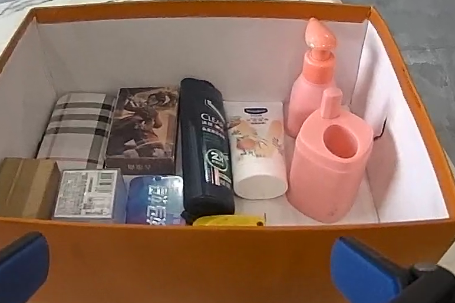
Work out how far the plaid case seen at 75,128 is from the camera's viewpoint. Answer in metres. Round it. Around 0.38 metres
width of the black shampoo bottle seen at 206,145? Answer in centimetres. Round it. Around 4 centimetres
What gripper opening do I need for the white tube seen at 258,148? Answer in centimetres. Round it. Around 4 centimetres
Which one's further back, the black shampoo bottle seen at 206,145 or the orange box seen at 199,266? The black shampoo bottle
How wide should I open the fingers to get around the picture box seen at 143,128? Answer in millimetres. Around 57 millimetres
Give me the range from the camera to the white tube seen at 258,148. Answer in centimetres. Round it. Around 35 centimetres
